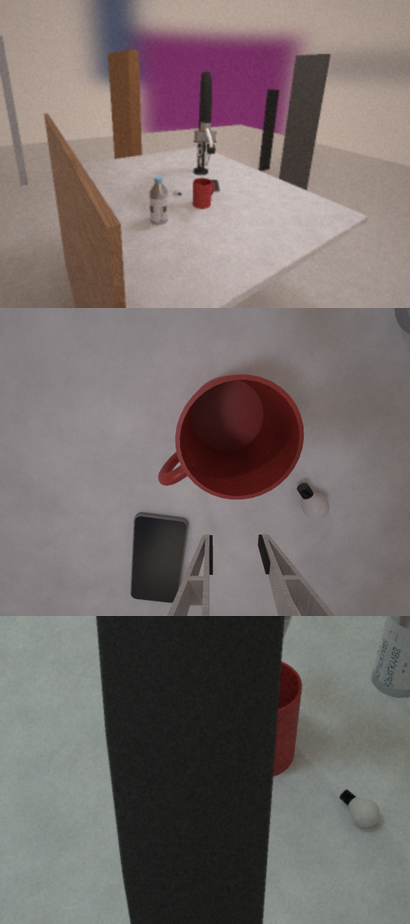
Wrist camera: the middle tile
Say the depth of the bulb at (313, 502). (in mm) ~264 millimetres
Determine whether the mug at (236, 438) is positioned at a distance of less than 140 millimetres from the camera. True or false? False
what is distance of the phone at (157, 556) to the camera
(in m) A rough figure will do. ~0.31 metres
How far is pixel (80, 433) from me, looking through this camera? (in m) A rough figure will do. ~0.27 metres
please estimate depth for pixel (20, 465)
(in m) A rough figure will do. ~0.28 metres
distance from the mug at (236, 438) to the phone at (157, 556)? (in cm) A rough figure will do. ~19 centimetres
